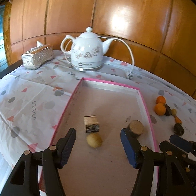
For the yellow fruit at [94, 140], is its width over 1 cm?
Yes

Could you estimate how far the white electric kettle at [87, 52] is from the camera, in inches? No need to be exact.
13 in or so.

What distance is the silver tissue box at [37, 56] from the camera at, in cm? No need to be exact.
Maybe 35 cm.

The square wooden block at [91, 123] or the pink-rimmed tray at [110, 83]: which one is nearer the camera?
That would be the square wooden block.

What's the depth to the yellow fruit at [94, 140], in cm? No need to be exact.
Estimated at 15 cm.

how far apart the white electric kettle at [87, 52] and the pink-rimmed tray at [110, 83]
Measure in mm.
Just about 166 mm.

